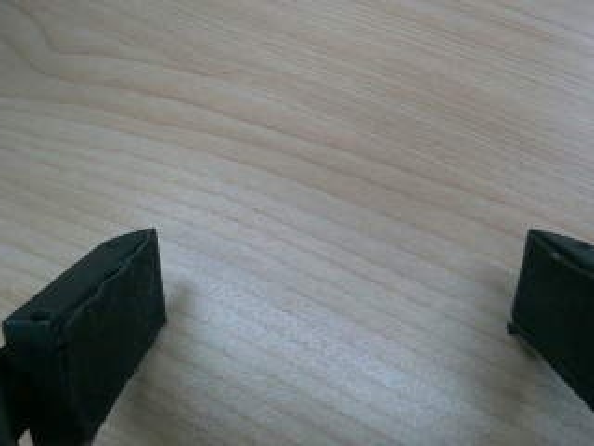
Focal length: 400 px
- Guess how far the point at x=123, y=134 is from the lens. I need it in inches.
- around 5 inches
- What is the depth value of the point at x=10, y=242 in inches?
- around 4 inches
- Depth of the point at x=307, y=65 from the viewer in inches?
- around 6 inches
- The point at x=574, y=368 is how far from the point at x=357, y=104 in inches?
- around 4 inches
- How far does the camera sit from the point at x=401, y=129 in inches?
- around 5 inches
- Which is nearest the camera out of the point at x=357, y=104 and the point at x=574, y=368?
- the point at x=574, y=368
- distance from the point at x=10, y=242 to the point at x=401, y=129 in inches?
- around 5 inches
